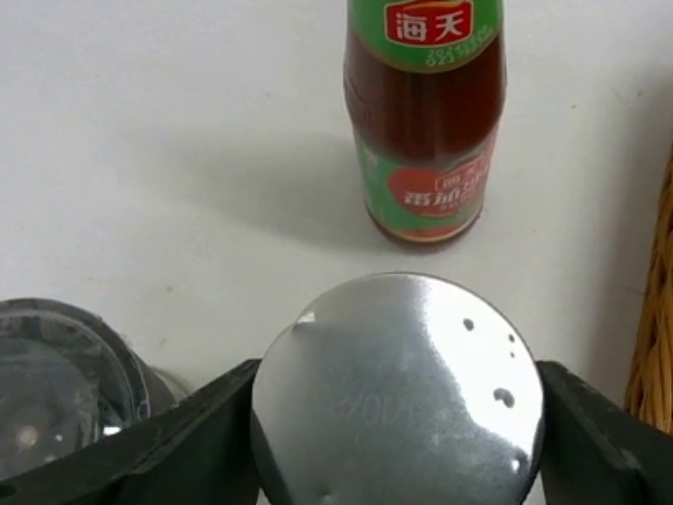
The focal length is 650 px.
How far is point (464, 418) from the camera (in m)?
0.116
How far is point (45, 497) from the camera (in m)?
0.073
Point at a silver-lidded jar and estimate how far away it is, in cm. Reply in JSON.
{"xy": [396, 420], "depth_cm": 11.5}
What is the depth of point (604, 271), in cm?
28.9
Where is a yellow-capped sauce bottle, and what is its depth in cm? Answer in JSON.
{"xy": [421, 80], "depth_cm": 17.4}
